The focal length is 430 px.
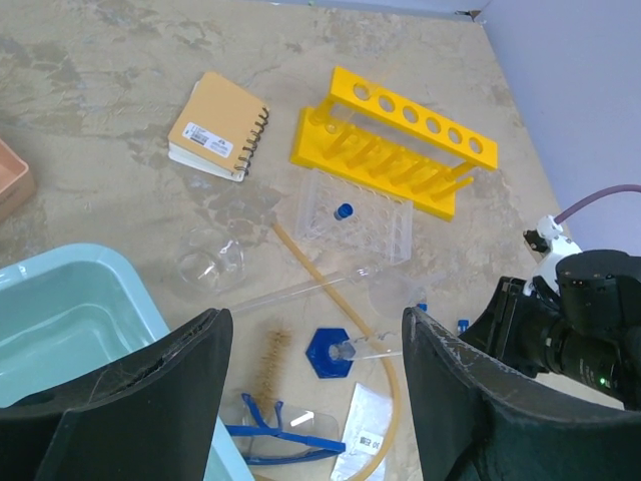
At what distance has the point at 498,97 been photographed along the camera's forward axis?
71.9cm

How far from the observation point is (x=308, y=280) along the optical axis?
0.47 metres

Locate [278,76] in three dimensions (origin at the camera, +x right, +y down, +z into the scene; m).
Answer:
(-0.051, -0.203, 0.537)

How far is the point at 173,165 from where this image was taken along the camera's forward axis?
0.45 m

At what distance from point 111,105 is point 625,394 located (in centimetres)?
53.1

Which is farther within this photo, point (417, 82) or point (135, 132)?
point (417, 82)

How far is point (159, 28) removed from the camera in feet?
1.60

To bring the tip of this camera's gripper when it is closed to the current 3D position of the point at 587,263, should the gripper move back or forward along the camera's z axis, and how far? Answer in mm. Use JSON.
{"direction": "forward", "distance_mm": 188}

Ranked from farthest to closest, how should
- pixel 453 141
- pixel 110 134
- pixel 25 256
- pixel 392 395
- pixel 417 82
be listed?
pixel 417 82, pixel 453 141, pixel 392 395, pixel 110 134, pixel 25 256

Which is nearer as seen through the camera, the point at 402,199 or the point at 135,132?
the point at 135,132

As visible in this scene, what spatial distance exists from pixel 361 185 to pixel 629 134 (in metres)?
0.42

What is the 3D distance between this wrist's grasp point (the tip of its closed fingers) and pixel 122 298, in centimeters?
17.2

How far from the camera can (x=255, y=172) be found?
48.5 cm

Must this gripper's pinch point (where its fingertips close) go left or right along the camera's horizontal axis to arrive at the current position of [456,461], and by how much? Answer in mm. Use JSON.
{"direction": "right", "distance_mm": 28}

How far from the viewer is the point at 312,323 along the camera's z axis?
1.505 ft

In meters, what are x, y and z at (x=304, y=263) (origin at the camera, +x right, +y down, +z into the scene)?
(-0.017, 0.025, 0.476)

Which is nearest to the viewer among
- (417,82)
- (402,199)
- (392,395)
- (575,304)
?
(575,304)

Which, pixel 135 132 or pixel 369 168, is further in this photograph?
pixel 369 168

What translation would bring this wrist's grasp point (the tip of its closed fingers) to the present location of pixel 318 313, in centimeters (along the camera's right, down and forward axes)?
(0.0, 5.2, 31.7)

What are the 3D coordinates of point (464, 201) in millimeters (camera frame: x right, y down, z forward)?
(206, -55, 609)

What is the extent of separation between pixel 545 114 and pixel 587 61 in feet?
0.32

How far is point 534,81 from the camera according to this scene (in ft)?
2.37

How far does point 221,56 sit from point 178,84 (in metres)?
0.07

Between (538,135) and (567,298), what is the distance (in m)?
0.49

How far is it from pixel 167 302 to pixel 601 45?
700 mm

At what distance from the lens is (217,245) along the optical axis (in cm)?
44.1

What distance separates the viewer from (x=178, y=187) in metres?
0.44
